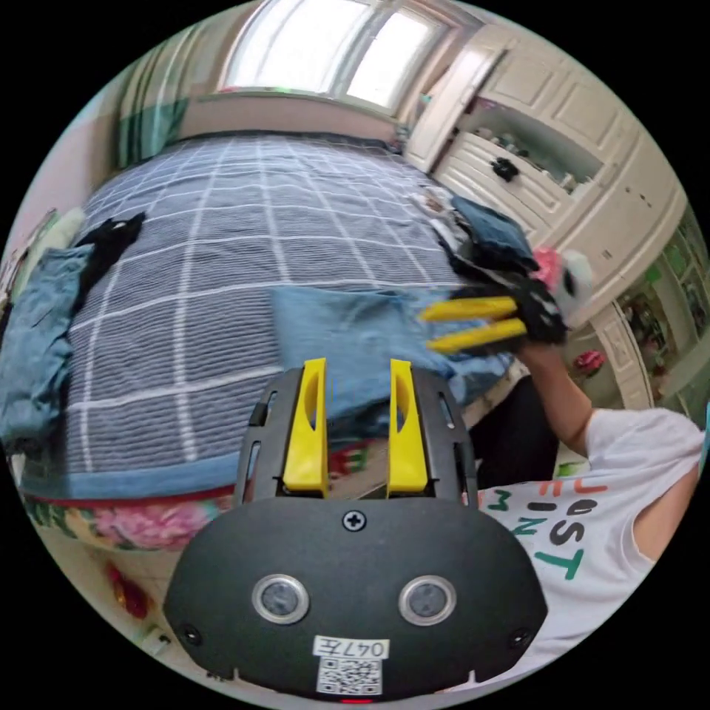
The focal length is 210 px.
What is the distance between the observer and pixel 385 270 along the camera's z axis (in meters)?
0.457

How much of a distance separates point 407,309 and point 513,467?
0.415 meters

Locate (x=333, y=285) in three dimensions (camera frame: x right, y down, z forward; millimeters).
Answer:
(-47, -140, 369)

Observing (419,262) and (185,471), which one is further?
(419,262)

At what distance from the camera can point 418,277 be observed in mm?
488

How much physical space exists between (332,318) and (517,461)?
484 mm

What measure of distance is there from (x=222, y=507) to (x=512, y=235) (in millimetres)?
951

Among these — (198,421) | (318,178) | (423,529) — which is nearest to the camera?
(423,529)

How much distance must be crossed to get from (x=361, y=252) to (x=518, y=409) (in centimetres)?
52.9

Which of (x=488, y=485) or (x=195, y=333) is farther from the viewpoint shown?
(x=488, y=485)

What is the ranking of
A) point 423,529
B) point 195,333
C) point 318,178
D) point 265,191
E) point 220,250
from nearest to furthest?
point 423,529
point 195,333
point 220,250
point 265,191
point 318,178

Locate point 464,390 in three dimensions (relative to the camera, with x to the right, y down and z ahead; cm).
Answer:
(17.8, 5.0, 32.1)

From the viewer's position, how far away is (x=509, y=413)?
41.7 cm

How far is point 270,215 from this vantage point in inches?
16.17

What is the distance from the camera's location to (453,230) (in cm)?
56.7

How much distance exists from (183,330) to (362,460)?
299 millimetres

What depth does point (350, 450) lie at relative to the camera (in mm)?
242

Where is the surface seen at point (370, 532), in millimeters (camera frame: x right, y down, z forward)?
(3, 44, 43)

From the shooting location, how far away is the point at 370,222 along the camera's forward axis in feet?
1.807

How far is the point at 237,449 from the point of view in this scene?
0.652ft

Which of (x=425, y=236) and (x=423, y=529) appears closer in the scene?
(x=423, y=529)

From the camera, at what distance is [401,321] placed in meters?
0.359

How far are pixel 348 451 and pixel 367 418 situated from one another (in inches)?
1.91
